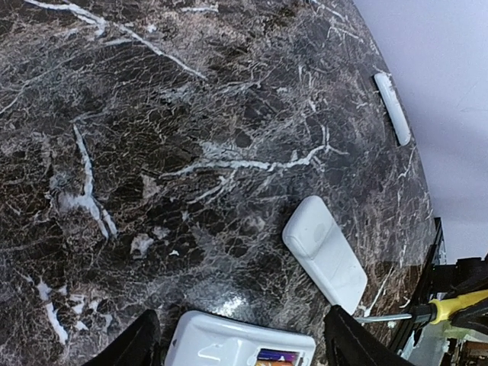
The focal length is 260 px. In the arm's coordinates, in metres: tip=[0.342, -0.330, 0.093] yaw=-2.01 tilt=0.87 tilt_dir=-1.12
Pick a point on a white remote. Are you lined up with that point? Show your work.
White remote: at (314, 238)
Where the gripper would land if lowered straight down: (171, 292)
Gap right in the image ≈ 0.118 m
Gap up in the image ≈ 0.033 m
Image right, in the arm's axes = (cos(yaw), sin(yaw)) = (cos(-2.01), sin(-2.01)) = (-0.425, -0.905)
Image up, in the arm's axes = (-sin(yaw), cos(yaw)) = (0.905, -0.425)
Move = gap right × image right + gap up × image up = 0.118 × (-0.425, -0.905) + 0.033 × (0.905, -0.425) = (-0.020, -0.121) m
New position = tip + move = (0.342, -0.330) + (-0.020, -0.121) = (0.322, -0.451) m
Distance to move = √((-0.020)² + (-0.121)²) = 0.123 m
Lined up (within 0.02 m)? 0.123 ≥ 0.02, so no
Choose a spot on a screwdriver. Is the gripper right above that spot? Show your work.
Screwdriver: at (436, 312)
Where the gripper would land if lowered straight down: (171, 292)
Gap right in the image ≈ 0.140 m
Gap up in the image ≈ -0.029 m
Image right, in the arm's axes = (cos(yaw), sin(yaw)) = (cos(-2.01), sin(-2.01)) = (-0.425, -0.905)
Image up, in the arm's axes = (-sin(yaw), cos(yaw)) = (0.905, -0.425)
Move = gap right × image right + gap up × image up = 0.140 × (-0.425, -0.905) + (-0.029) × (0.905, -0.425) = (-0.086, -0.114) m
New position = tip + move = (0.342, -0.330) + (-0.086, -0.114) = (0.256, -0.444) m
Distance to move = √((-0.086)² + (-0.114)²) = 0.143 m
Lined up (within 0.02 m)? 0.143 ≥ 0.02, so no
